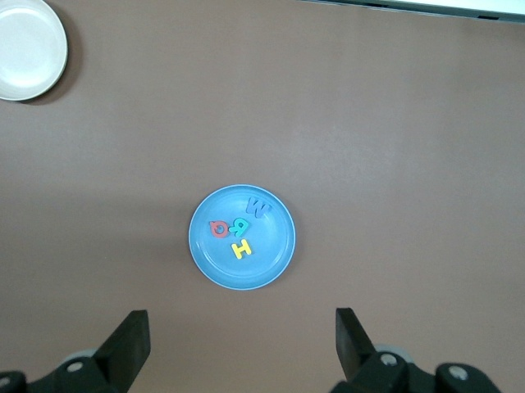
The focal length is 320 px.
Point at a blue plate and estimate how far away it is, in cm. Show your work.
Position in the image: (275, 258)
Endpoints: (241, 184), (241, 290)
Size in the image = 290 − 184 = 106 px
True size ≈ 19.8 cm
Depth = focal length × true size ÷ size in the image = 320 × 19.8 ÷ 106 = 59.8 cm
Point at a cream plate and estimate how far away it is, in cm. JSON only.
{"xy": [25, 49], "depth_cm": 60.1}
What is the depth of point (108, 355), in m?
0.113
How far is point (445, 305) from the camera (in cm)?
60.9
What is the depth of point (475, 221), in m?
0.599
